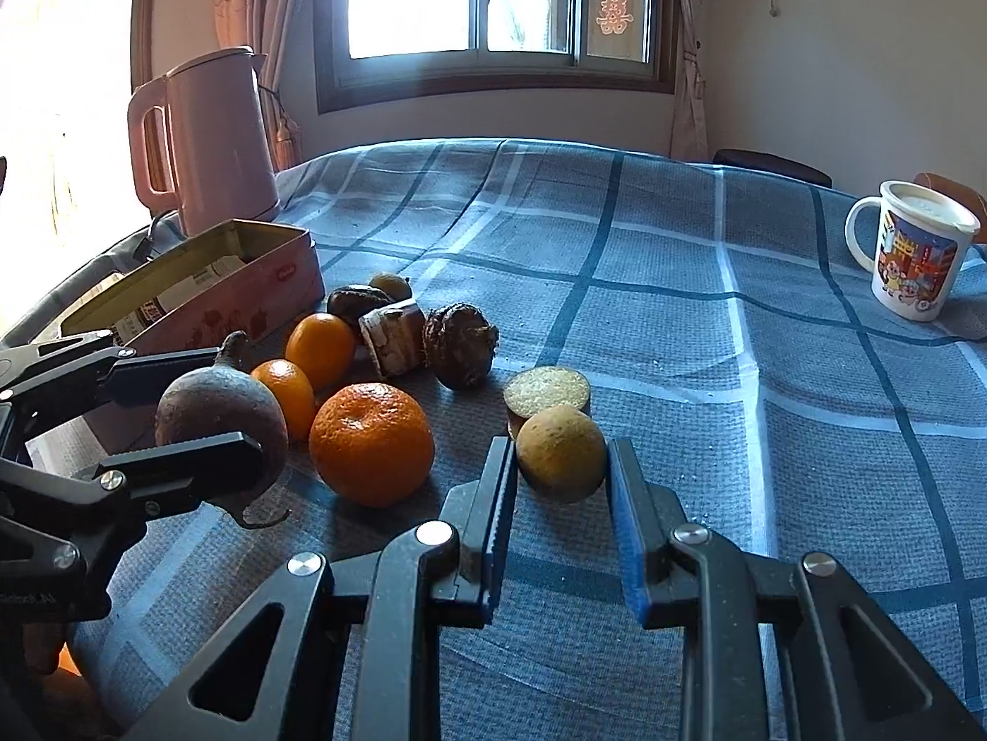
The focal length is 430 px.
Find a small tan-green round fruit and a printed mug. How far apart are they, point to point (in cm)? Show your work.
Small tan-green round fruit: pixel (561, 448), depth: about 10.8 cm
Printed mug: pixel (911, 289), depth: about 26.2 cm
Offset across the image: about 29.2 cm
Depth offset = 26.2 - 10.8 = 15.4 cm
Total distance = sqrt(offset across the image^2 + depth offset^2) = sqrt(29.2^2 + 15.4^2) = 33.0 cm
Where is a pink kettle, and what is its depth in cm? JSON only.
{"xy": [217, 168], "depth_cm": 35.2}
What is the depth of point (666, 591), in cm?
6.7
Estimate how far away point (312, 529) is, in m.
0.131
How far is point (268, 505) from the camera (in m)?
0.136
